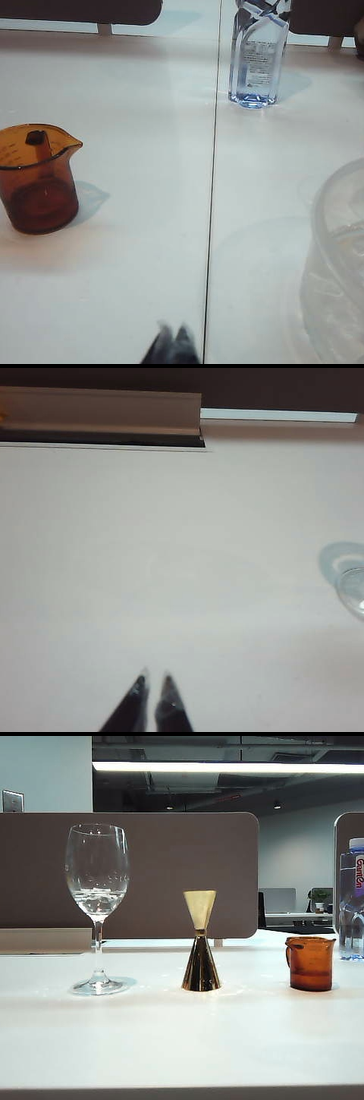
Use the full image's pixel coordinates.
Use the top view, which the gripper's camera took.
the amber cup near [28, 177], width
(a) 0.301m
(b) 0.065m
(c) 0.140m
(b)

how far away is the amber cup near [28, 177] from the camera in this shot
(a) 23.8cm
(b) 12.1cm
(a)

